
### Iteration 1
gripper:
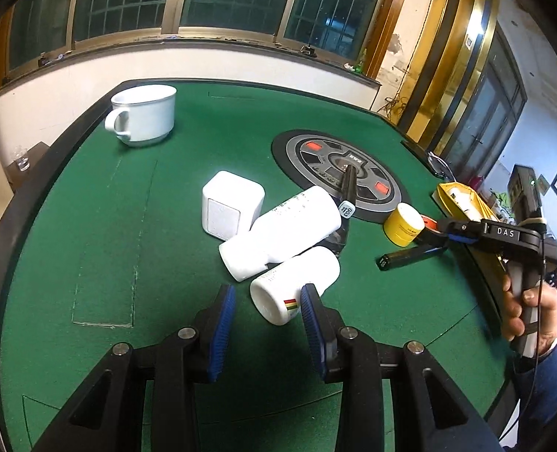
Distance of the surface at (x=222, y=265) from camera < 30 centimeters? yes
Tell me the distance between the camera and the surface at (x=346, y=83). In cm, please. 123.7
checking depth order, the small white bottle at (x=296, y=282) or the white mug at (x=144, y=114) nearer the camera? small white bottle
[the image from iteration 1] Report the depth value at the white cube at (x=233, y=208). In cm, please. 14.6
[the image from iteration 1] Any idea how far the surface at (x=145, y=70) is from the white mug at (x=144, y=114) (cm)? 105.7

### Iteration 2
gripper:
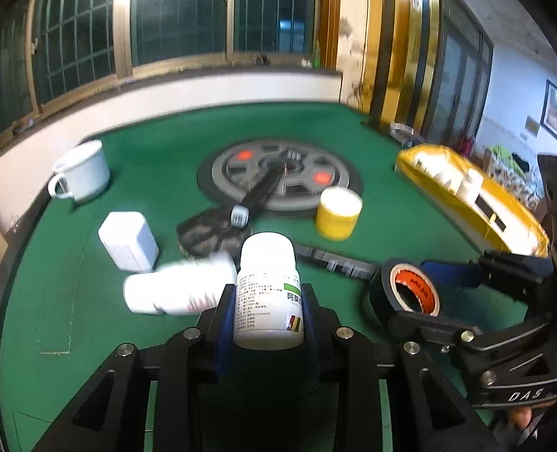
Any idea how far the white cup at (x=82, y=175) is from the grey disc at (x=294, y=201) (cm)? 27.1
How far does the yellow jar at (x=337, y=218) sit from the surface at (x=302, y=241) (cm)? 3.8
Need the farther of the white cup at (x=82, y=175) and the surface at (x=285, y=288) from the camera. white cup at (x=82, y=175)

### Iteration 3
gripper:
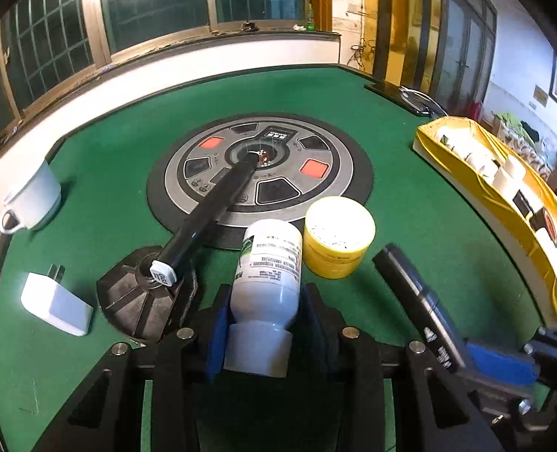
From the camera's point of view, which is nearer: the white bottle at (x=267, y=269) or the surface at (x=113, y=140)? white bottle at (x=267, y=269)
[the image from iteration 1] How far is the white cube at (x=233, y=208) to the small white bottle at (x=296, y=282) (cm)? 6.2
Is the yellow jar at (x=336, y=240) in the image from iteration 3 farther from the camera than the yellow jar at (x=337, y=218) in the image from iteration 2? no
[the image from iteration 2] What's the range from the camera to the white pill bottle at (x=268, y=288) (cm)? 9.9
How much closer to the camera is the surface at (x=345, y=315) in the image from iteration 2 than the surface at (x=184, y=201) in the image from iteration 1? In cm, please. 3.6
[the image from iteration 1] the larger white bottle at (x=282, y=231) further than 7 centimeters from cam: yes
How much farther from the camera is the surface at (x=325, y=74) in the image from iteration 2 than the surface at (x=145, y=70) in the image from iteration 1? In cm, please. 45.8
